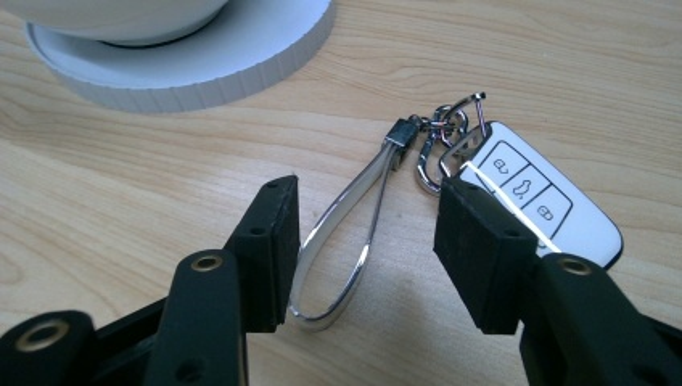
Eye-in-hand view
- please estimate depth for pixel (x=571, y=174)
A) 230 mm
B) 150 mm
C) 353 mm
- B)
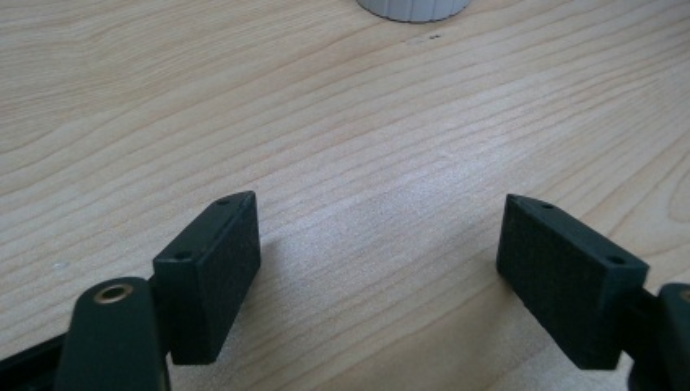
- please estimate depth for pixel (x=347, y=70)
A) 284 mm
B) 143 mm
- B)
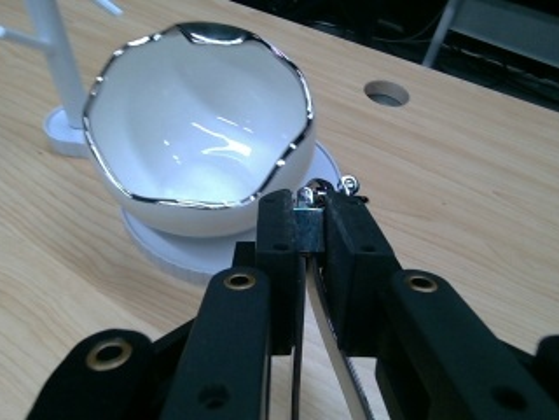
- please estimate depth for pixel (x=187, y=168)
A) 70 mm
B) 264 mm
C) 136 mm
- B)
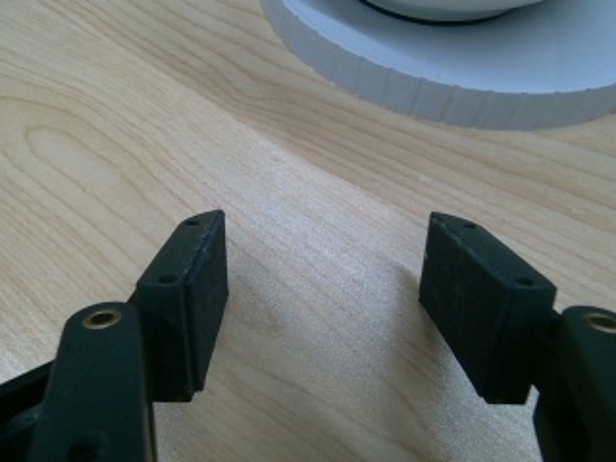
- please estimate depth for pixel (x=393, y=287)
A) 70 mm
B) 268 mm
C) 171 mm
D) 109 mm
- D)
